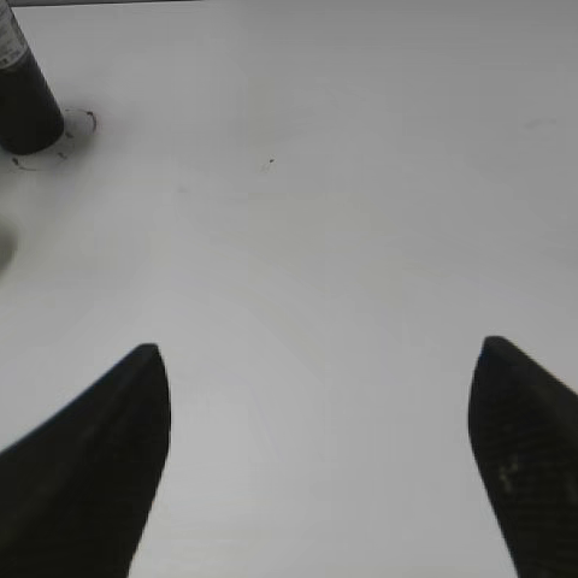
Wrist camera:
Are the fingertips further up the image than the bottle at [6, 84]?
No
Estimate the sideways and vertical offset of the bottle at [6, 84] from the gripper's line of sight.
Left: 21.7 centimeters, up: 1.6 centimeters
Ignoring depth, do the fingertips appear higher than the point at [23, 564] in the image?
Yes
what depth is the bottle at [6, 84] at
Approx. 42.3 centimeters
